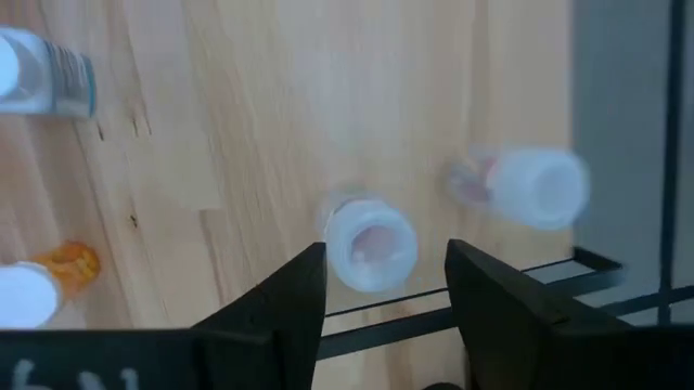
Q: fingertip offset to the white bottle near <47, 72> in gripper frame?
7.8in left, 2.1in up and 5.2in forward, gripper frame.
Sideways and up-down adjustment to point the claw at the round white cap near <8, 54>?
That's 7.9in left and 2.4in up.
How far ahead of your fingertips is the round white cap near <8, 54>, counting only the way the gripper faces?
Something like 4.4in.
